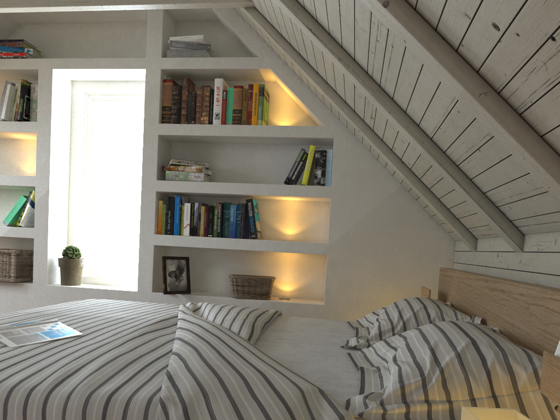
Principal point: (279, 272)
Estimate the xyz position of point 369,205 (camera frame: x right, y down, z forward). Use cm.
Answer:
(50, -37, 268)

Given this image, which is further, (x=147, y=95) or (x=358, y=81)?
(x=147, y=95)

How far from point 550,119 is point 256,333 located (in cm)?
105

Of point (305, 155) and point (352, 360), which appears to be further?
point (305, 155)

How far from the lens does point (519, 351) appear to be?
998 mm

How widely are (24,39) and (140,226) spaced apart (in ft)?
5.06

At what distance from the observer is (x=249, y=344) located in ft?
4.29

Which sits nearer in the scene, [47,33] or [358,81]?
[358,81]

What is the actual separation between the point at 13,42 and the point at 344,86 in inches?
88.2

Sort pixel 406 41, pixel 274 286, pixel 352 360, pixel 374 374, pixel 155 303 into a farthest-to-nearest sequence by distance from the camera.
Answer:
1. pixel 274 286
2. pixel 155 303
3. pixel 352 360
4. pixel 374 374
5. pixel 406 41

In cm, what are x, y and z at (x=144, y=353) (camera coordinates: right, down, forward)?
(-37, 22, 131)

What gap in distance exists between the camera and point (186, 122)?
9.36ft

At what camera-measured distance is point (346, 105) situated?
2.20 metres

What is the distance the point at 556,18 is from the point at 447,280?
1.63 metres

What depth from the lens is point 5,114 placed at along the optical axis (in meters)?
2.98

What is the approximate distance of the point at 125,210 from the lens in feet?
10.8

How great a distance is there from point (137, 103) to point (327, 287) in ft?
5.79

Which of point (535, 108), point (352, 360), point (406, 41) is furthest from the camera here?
point (352, 360)

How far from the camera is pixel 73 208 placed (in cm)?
317

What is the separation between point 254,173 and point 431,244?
114cm

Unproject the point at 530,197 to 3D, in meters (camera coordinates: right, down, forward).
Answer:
(0.66, -0.20, 1.27)

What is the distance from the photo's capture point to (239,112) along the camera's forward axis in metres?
2.80

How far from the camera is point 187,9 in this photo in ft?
9.29
